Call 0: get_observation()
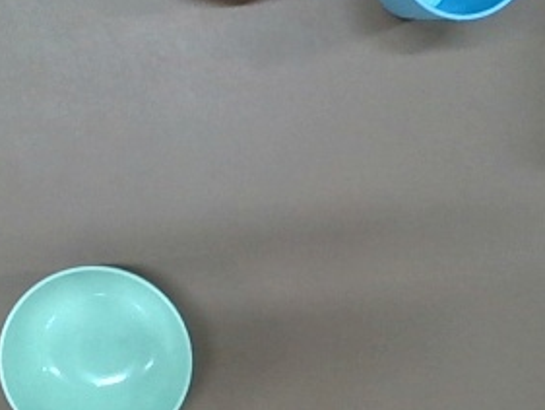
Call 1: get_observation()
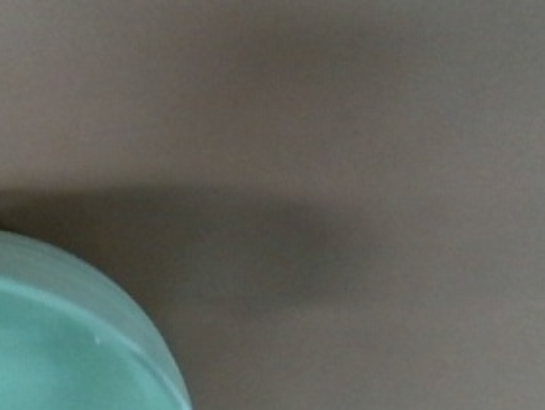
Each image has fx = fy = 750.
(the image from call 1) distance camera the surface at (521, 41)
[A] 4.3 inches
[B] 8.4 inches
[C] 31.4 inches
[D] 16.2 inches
B
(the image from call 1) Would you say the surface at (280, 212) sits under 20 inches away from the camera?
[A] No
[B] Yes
B
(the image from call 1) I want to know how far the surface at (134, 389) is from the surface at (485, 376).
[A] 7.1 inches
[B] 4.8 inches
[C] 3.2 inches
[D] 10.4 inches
B
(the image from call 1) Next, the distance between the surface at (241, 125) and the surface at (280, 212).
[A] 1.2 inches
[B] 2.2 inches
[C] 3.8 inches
A
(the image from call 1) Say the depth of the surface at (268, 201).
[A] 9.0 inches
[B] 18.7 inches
A
